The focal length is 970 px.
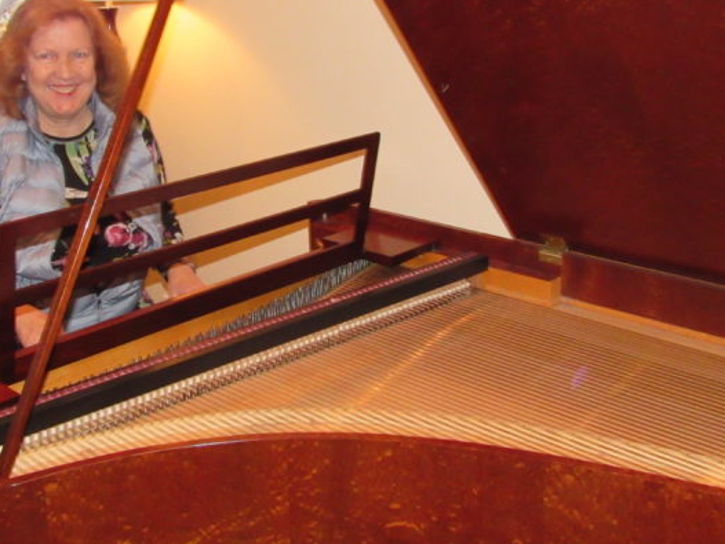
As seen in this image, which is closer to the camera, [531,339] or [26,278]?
[531,339]

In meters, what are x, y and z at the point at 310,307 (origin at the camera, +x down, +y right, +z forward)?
(0.06, -0.09, 1.62)

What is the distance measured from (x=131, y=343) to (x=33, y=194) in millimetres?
636

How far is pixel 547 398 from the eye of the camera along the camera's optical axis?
1.39 metres

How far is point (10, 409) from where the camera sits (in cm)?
129

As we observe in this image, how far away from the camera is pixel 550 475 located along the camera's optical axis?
3.94 feet

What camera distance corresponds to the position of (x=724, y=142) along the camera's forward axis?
1.27 m

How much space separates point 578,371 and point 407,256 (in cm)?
50

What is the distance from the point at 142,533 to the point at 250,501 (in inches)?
5.5

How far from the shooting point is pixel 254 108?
252 centimetres

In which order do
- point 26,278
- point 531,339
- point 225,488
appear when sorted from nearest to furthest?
point 225,488 → point 531,339 → point 26,278

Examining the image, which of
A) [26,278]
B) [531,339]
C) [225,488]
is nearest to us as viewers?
[225,488]

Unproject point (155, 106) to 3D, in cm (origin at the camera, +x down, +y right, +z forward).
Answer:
(-49, -61, 280)

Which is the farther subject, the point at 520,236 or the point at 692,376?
the point at 520,236

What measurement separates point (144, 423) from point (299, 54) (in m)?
1.28

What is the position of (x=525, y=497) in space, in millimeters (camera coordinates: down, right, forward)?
(274, 199, 1222)

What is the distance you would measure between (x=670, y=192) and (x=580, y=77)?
228mm

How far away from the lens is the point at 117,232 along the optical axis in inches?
81.6

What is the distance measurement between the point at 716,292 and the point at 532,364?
31 centimetres

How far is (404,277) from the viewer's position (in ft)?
5.64

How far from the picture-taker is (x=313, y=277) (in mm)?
1836

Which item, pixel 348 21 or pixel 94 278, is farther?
pixel 348 21

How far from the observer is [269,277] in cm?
170
